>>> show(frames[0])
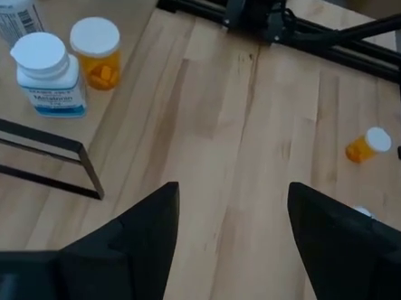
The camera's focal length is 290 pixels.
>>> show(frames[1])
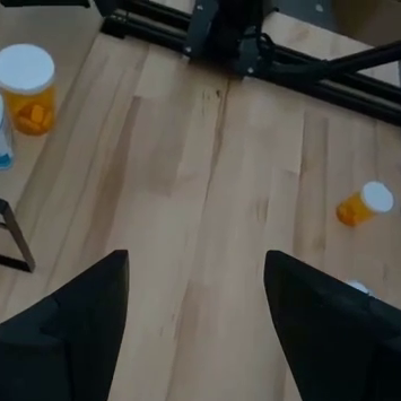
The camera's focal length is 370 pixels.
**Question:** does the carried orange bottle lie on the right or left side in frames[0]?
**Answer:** Left

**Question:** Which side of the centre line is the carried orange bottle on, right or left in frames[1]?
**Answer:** Left

